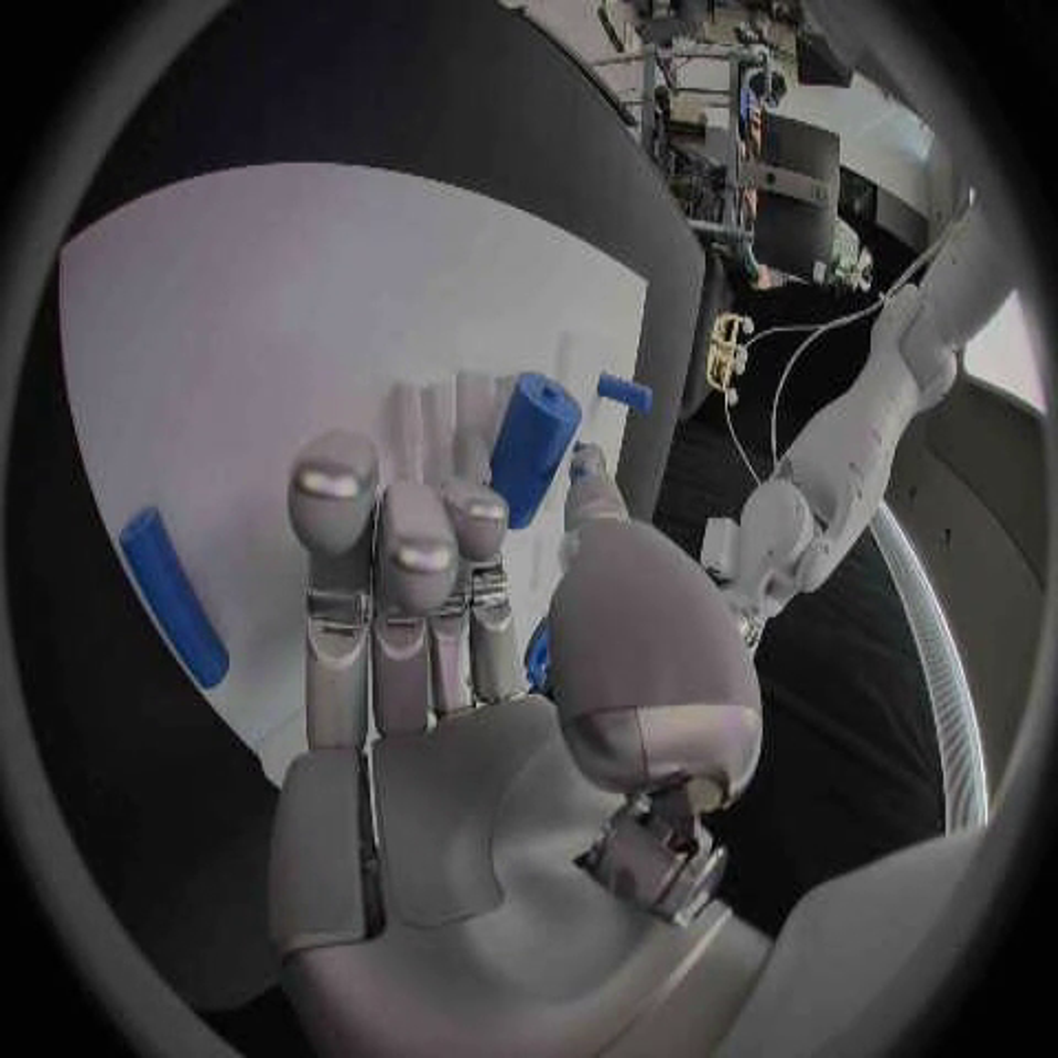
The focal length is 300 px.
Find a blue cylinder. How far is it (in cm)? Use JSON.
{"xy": [530, 448], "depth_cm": 13.1}
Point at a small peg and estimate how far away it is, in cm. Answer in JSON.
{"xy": [624, 395], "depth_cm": 20.4}
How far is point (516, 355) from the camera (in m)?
0.14
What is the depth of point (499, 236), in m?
0.11
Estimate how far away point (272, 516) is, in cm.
8.0
